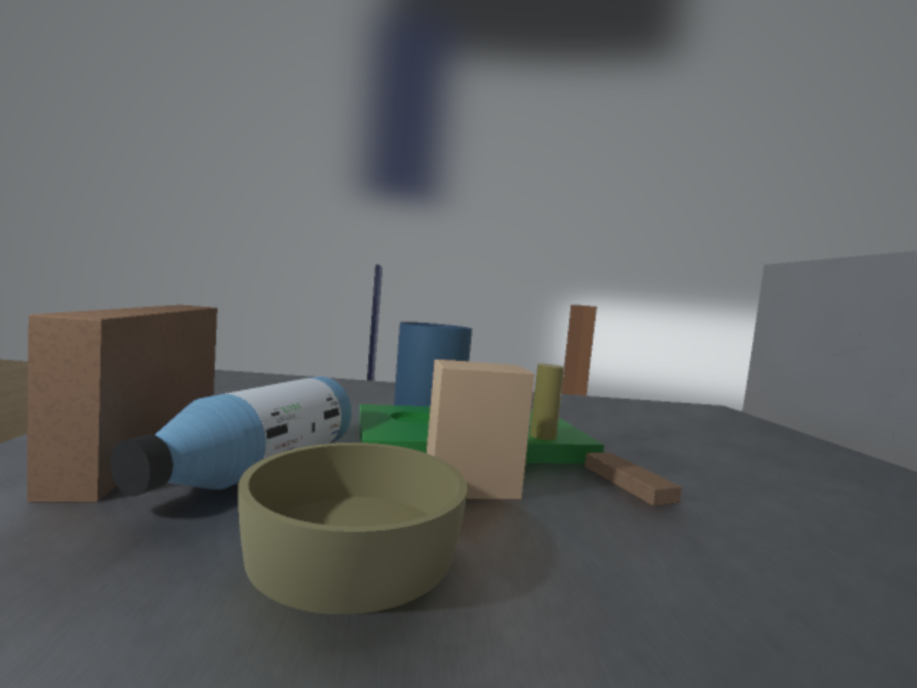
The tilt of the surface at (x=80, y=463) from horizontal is 90 deg.
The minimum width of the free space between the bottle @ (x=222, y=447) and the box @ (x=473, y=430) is 0.079 m.
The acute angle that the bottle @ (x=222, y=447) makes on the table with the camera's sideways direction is 70 deg.
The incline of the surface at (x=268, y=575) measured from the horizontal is 81 deg.
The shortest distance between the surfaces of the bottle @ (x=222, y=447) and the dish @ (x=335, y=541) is 0.033 m.
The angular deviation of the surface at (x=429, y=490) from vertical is 7 deg.
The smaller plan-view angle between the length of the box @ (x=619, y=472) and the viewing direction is 23 deg.
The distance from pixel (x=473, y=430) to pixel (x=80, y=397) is 0.226 m.
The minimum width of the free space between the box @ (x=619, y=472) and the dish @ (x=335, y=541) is 0.158 m.
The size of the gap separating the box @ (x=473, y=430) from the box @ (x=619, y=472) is 0.084 m.
